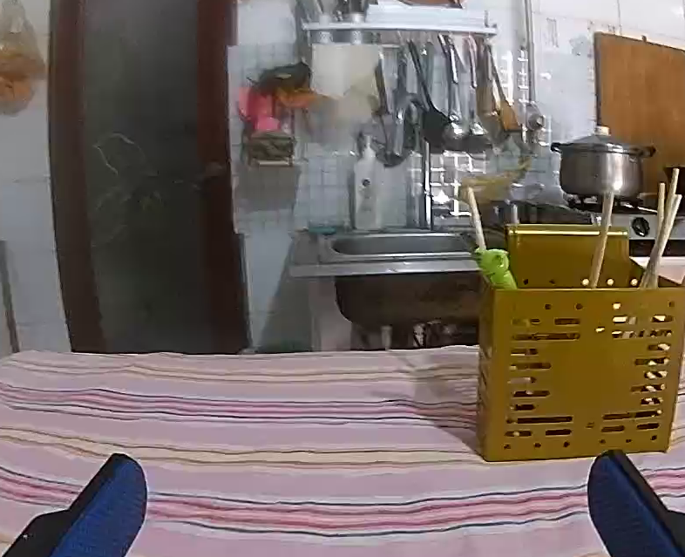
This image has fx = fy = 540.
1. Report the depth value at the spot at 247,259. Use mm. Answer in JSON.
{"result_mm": 1695}
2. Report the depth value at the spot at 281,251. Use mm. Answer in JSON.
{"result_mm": 1692}
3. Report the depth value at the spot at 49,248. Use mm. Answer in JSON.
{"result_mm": 1656}
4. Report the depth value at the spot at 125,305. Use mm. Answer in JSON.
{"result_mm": 1737}
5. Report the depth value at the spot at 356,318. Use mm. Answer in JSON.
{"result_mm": 1279}
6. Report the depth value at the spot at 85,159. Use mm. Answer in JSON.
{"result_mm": 1616}
